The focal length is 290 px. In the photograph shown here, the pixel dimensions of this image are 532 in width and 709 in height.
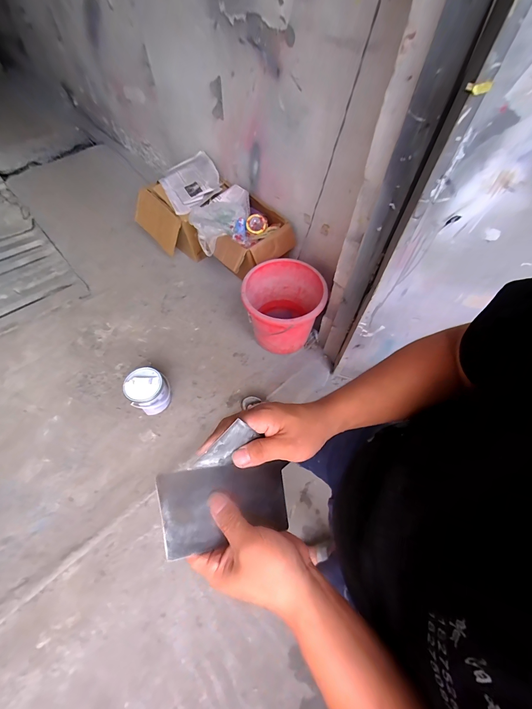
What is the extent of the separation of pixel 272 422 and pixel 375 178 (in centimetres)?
89.4

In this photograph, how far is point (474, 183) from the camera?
607 millimetres

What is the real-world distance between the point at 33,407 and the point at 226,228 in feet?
4.079

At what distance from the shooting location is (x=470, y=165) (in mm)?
580

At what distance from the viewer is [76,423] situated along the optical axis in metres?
1.273

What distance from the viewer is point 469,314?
0.929 meters

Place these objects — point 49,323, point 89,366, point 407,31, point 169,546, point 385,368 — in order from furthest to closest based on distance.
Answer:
point 49,323 → point 89,366 → point 407,31 → point 385,368 → point 169,546

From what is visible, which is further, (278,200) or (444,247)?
(278,200)

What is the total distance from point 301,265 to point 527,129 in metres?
0.876

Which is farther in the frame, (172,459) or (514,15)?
(172,459)

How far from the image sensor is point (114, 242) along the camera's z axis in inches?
77.57

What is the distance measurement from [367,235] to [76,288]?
5.676ft

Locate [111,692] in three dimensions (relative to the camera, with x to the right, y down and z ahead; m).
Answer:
(-0.458, 1.006, 0.862)

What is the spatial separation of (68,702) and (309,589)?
1171mm

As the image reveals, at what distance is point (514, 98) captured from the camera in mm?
487

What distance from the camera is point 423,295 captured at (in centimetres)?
88.1

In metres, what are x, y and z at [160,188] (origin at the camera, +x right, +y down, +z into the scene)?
(-0.600, -0.947, 1.648)

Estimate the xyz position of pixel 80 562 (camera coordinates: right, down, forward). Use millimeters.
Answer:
(-648, 727, 1012)

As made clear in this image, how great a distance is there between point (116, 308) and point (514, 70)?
1.734 m

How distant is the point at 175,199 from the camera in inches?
64.07

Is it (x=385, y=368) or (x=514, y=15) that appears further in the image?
(x=514, y=15)

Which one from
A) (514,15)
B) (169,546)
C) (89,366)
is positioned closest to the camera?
(169,546)

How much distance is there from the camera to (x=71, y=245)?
199.7 cm
